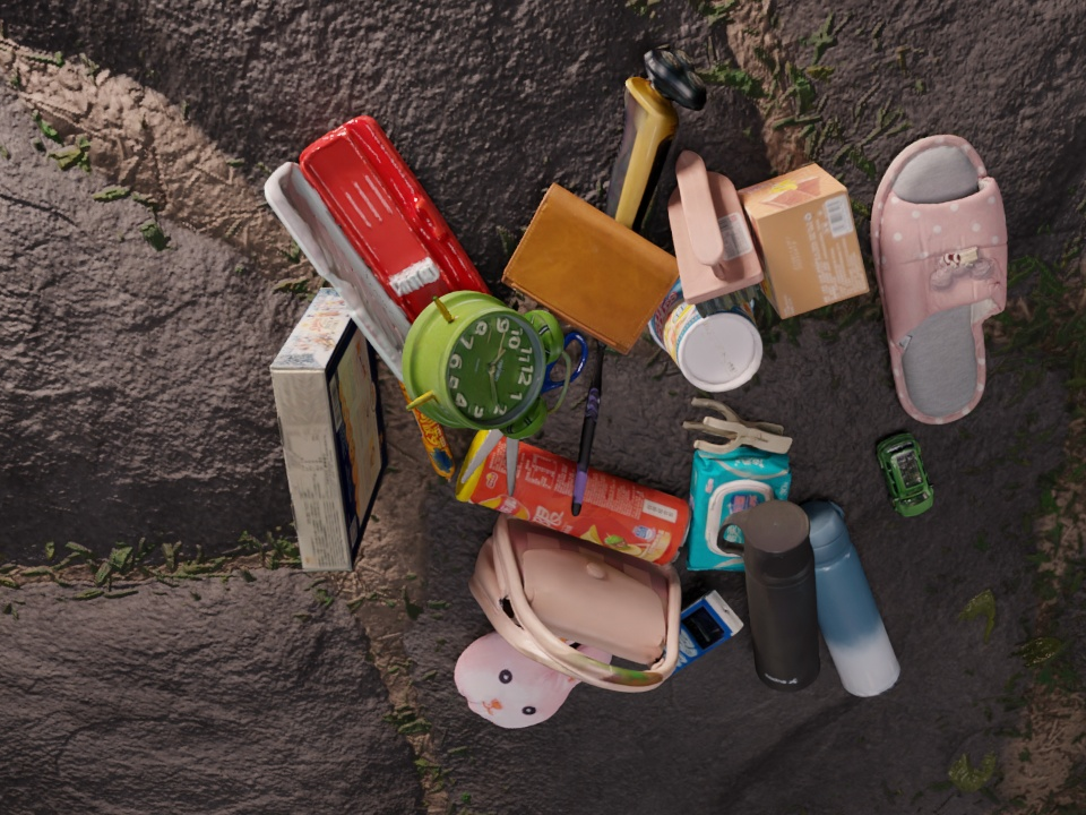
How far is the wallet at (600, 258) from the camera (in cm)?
88.9
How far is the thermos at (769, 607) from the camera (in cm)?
101.0
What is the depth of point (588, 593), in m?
0.89
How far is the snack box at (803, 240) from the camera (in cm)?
87.7
